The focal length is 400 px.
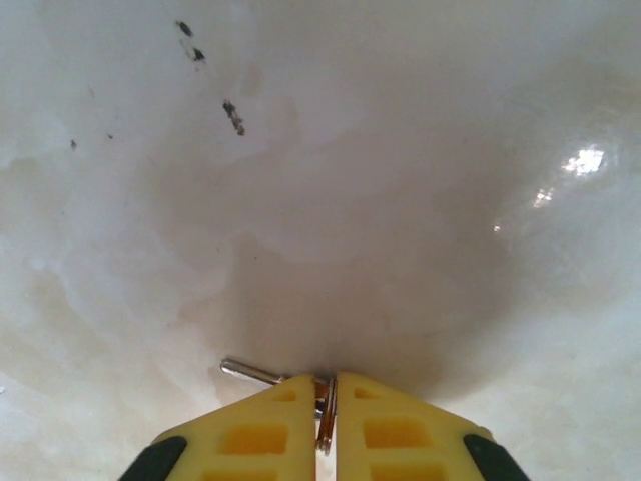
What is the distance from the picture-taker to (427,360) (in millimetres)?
87

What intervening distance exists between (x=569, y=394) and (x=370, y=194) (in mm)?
63

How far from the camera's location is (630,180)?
0.218ft

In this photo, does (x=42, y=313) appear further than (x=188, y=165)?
Yes

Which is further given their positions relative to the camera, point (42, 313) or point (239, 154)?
point (42, 313)

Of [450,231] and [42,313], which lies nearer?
[450,231]

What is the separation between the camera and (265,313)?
0.286 ft

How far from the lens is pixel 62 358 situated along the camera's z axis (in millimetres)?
101

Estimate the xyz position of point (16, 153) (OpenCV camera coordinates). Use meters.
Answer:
(-0.061, -0.018, 0.079)

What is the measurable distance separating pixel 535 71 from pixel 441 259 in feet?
0.12

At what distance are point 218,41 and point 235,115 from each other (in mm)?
12

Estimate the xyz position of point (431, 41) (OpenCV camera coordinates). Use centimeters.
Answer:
(1.7, -3.2, 6.2)

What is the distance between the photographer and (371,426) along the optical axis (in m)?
0.07

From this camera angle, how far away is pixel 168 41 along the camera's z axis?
0.218 feet

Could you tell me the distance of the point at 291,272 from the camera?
82mm

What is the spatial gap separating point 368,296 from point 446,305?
0.63 inches

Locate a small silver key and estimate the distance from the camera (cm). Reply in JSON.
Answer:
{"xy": [262, 374], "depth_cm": 9.5}

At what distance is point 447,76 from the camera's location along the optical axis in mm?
63
